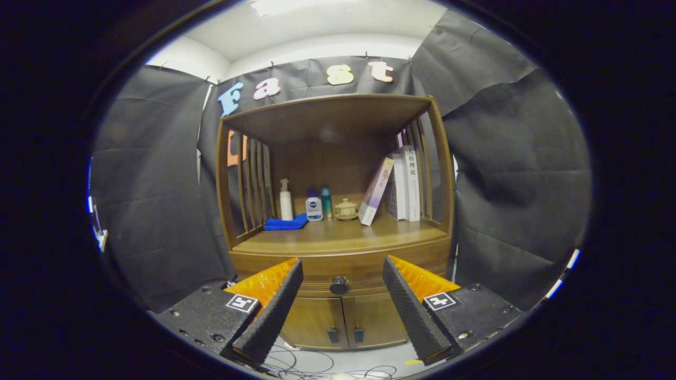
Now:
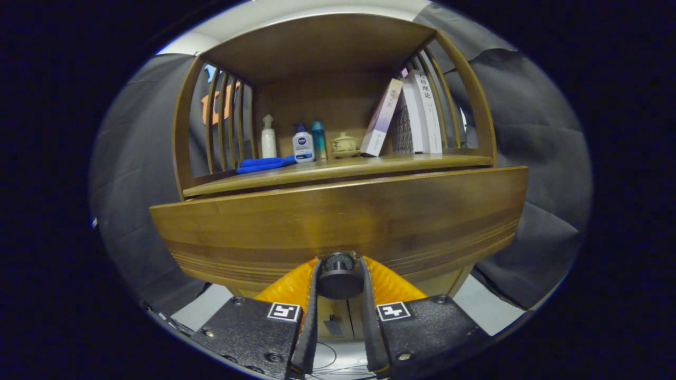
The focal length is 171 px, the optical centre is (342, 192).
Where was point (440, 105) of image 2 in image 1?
[422, 178]
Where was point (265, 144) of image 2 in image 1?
[283, 206]
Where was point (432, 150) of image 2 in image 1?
[412, 219]
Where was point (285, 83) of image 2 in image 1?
[297, 145]
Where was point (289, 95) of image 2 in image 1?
[301, 158]
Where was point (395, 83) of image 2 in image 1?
[387, 162]
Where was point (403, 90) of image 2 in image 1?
[393, 168]
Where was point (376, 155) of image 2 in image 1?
[369, 225]
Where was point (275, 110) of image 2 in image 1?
[289, 170]
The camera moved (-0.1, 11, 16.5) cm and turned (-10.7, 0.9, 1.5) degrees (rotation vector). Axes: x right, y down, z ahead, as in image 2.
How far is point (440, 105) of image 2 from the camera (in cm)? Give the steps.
Match in image 1: (422, 178)
Lens distortion: too large to triangulate
Depth ≈ 31.0 cm
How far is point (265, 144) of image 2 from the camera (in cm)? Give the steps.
Match in image 1: (283, 206)
Lens distortion: too large to triangulate
Depth ≈ 49.8 cm
